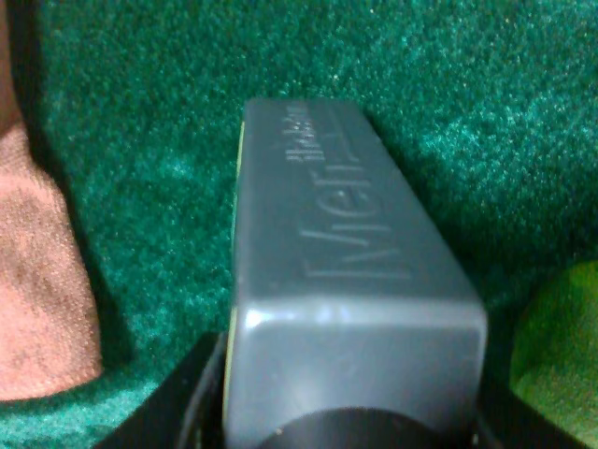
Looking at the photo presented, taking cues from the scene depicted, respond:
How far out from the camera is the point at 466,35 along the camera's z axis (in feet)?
0.529

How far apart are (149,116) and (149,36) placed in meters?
0.024

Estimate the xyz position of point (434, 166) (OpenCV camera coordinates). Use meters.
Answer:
(0.043, -0.019, 0.175)

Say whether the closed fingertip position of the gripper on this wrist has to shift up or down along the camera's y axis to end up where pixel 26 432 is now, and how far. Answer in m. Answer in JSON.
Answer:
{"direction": "down", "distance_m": 0.051}

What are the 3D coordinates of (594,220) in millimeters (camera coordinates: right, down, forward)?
(93, -2, 177)

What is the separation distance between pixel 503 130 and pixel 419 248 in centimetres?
9.4

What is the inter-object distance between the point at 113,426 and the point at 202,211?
11.0cm

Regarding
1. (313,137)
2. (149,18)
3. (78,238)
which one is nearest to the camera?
(313,137)

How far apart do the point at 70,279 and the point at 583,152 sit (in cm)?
16.6

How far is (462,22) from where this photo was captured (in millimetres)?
160

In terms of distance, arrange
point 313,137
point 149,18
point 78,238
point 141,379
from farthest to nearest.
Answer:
point 78,238, point 149,18, point 313,137, point 141,379

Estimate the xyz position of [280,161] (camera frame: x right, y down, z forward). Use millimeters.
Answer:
(-4, -15, 122)

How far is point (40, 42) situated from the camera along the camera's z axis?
0.170m

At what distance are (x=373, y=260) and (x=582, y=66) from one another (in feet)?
0.374

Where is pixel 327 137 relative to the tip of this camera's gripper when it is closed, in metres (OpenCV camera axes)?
(0.003, -0.053, 0.018)

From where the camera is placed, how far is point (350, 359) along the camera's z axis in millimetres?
79

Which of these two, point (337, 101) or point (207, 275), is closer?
point (337, 101)

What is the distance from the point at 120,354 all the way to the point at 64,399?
0.033 metres

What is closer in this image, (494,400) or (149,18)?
(494,400)

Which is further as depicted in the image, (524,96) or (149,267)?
(149,267)

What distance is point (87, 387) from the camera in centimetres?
21.6

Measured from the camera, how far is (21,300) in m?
0.179

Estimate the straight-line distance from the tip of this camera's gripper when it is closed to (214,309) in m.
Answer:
0.086

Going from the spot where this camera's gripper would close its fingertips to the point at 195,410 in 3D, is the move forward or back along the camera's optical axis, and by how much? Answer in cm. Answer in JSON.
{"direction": "back", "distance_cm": 3.2}

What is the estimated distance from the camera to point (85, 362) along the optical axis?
0.612ft

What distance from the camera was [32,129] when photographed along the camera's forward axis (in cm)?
18.0

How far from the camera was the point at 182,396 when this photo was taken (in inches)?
3.61
